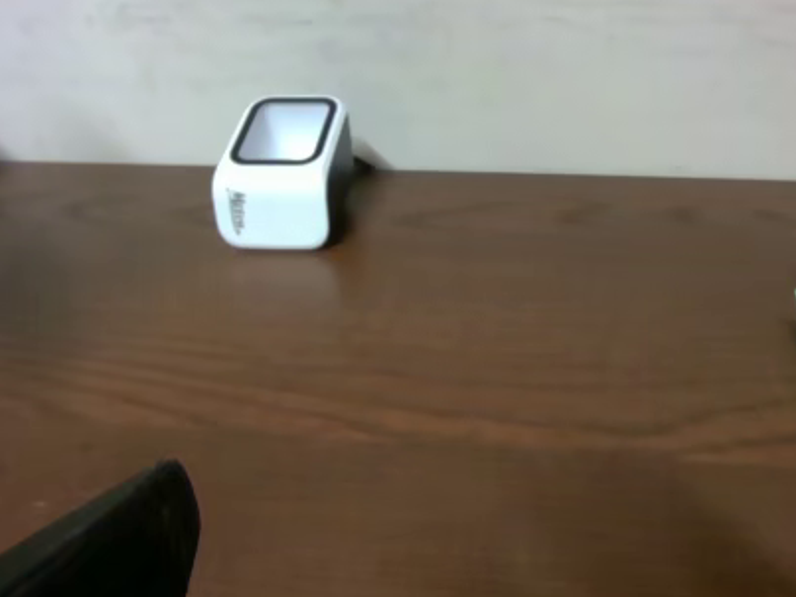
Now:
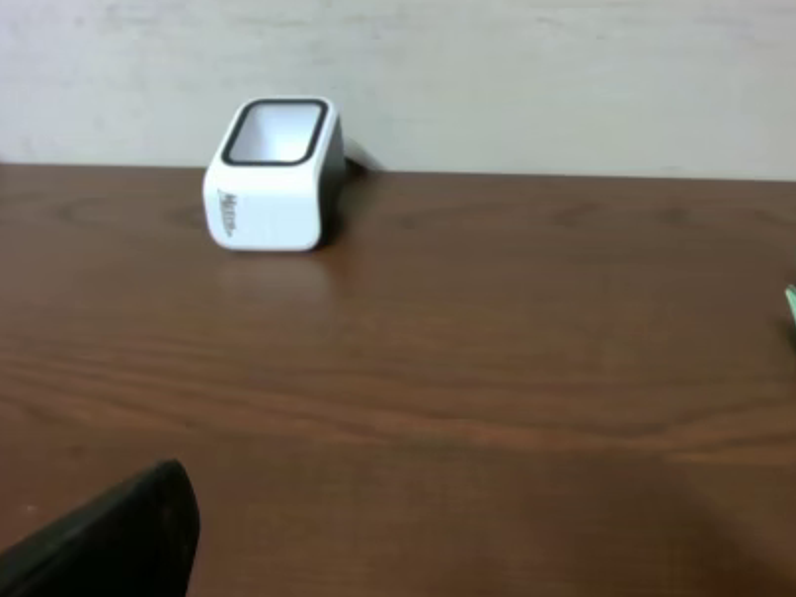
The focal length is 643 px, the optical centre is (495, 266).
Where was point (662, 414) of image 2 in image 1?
[671, 414]
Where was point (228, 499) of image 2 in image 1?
[236, 496]
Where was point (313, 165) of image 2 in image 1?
[321, 163]
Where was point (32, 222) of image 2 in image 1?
[42, 220]
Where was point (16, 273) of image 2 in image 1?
[27, 271]
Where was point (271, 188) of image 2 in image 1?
[280, 187]
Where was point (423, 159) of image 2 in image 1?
[431, 158]
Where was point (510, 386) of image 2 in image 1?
[518, 385]
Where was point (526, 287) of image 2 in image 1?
[534, 286]
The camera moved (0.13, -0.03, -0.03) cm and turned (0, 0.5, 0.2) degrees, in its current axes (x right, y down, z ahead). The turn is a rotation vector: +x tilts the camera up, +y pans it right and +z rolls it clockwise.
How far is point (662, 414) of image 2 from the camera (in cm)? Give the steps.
Same point in image 1: (671, 414)
Lens distortion: small
Corrected for the turn = (671, 414) rotated by (0, -0.5, -0.2) degrees = (665, 413)
Shift in x = 665 - 662 = 3 px, too small to triangulate
Depth ≈ 34.4 cm
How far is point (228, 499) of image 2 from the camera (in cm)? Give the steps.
Same point in image 1: (236, 496)
Lens distortion: small
Corrected for the turn = (236, 496) rotated by (0, -0.5, -0.2) degrees = (230, 498)
Shift in x = 230 - 228 = 2 px, too small to triangulate
Depth ≈ 29.7 cm
